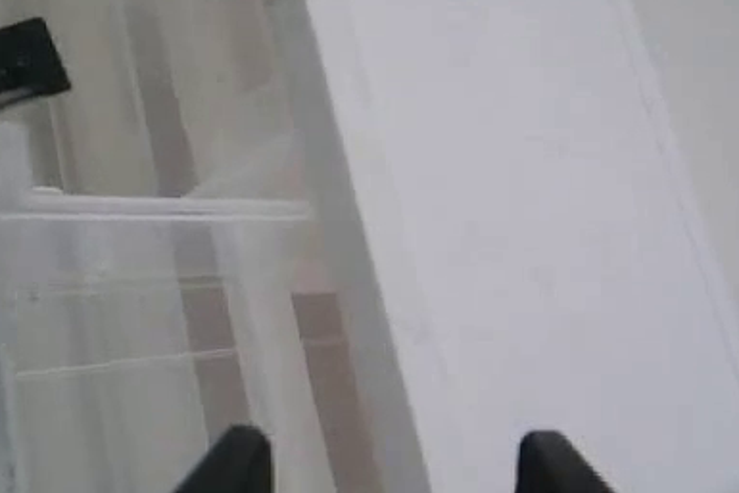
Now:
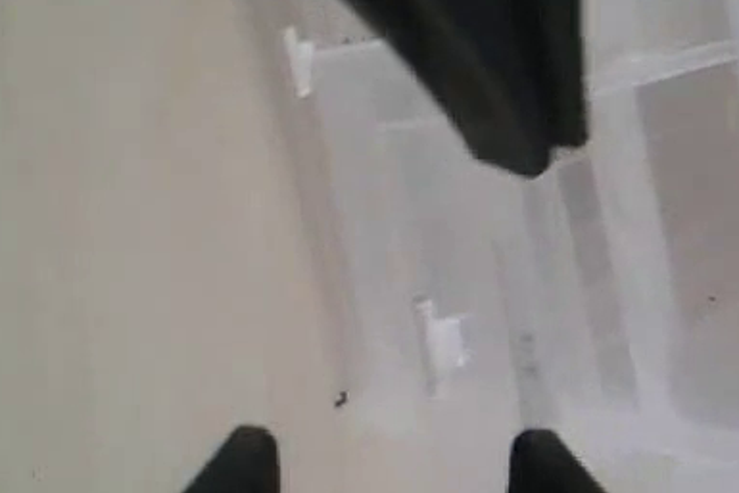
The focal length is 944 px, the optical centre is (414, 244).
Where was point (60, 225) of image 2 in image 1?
out of view
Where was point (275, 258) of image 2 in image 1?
out of view
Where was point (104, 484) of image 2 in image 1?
out of view
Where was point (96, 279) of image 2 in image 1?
out of view
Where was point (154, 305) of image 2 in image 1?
out of view
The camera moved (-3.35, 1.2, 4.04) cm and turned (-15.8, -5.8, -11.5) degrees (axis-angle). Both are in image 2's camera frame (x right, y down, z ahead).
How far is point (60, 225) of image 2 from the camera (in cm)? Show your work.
In image 1: out of view, so can't triangulate
Estimated depth ≈ 34.6 cm
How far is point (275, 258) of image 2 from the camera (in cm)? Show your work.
In image 1: out of view, so can't triangulate
Estimated depth ≈ 40.9 cm
